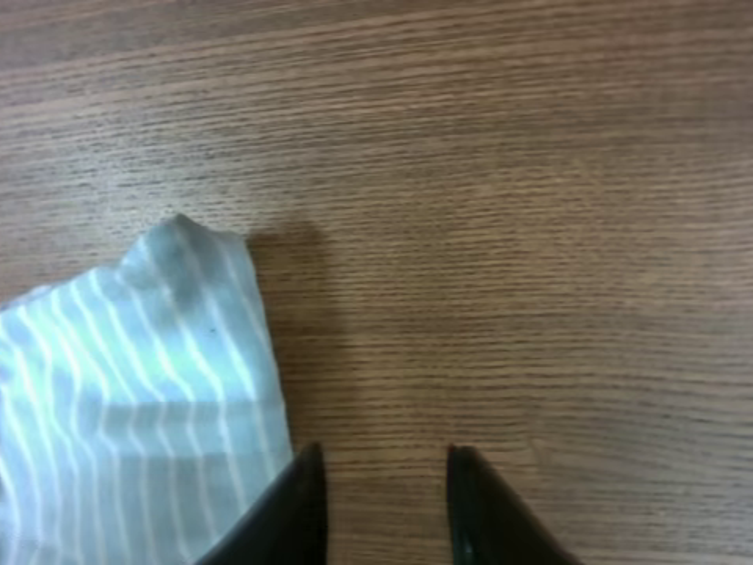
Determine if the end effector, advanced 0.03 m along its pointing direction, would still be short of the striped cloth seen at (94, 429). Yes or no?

Yes.

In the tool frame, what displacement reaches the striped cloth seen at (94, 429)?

Left: 0.099 m, down: 0.041 m and forward: 0.057 m.

